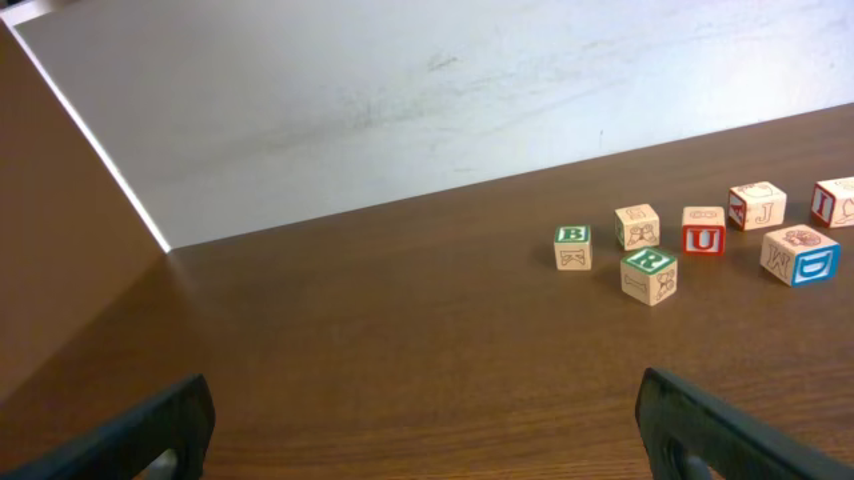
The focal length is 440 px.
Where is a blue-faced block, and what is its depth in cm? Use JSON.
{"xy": [799, 255], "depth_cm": 29.9}
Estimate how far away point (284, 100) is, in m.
0.586
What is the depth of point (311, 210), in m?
0.670
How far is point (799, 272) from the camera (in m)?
0.306
